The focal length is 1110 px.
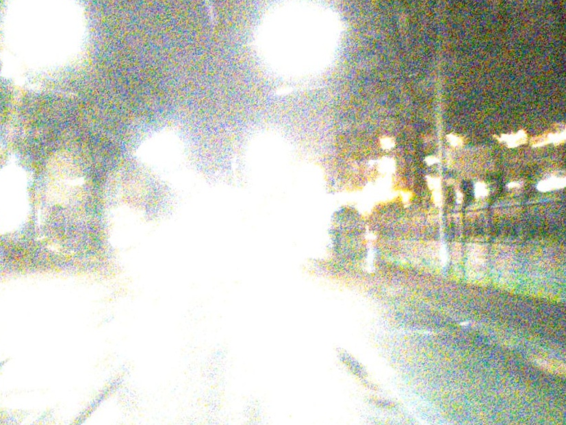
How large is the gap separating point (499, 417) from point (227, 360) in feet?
14.6

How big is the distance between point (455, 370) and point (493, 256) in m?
17.5

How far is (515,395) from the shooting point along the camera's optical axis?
413 inches

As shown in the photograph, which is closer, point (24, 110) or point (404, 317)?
point (404, 317)

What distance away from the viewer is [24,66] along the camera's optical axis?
38873 mm

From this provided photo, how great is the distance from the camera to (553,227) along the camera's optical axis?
24.0m

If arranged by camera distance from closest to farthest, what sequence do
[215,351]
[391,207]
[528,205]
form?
[215,351]
[528,205]
[391,207]

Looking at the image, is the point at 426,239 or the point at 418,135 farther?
the point at 418,135

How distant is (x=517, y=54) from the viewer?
96.2 feet

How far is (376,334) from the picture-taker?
16039mm

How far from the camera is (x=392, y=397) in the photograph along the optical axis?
33.5ft

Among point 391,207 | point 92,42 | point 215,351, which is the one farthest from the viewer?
point 391,207

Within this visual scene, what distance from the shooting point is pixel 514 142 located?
43.2m

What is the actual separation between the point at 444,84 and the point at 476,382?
24.6 meters

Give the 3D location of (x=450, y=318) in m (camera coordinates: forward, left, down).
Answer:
(20.19, -3.07, 1.84)

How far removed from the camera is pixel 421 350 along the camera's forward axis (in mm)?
14562

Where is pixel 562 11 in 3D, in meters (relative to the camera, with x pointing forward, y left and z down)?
(28.83, -7.24, -4.96)

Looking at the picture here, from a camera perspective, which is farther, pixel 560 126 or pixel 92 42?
pixel 92 42

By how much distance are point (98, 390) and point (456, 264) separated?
25.3 m

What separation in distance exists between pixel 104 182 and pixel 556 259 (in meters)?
49.2

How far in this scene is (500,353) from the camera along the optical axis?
48.9ft

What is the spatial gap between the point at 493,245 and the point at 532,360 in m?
15.8

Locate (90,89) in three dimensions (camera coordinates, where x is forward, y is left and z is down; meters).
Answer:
(46.57, 8.12, -4.93)
